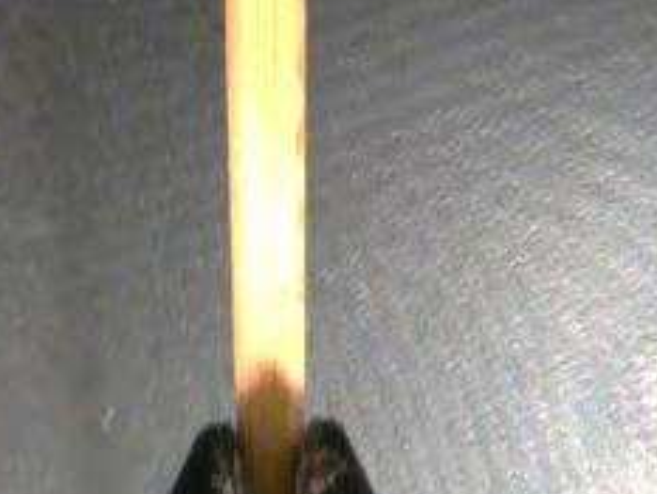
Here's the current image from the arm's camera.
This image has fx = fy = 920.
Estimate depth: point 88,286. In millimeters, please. About 149 millimeters
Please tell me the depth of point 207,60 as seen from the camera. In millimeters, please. About 139 millimeters
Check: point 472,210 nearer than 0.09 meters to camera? No
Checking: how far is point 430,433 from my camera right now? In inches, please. About 6.7 inches
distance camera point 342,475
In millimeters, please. About 82 millimeters
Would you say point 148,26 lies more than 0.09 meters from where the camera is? Yes
